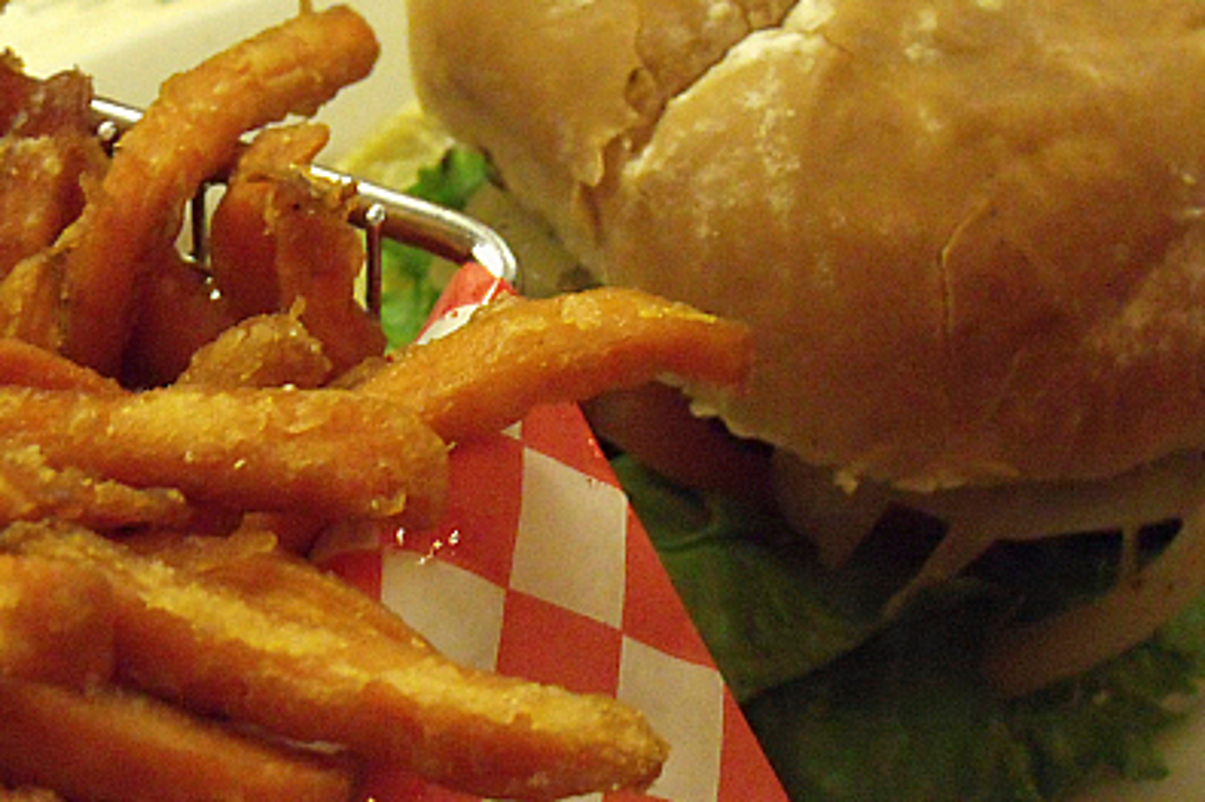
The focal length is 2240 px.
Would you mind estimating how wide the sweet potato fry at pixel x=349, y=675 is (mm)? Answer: Just about 14 millimetres.
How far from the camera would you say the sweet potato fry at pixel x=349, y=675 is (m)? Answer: Somewhere near 0.216 metres.
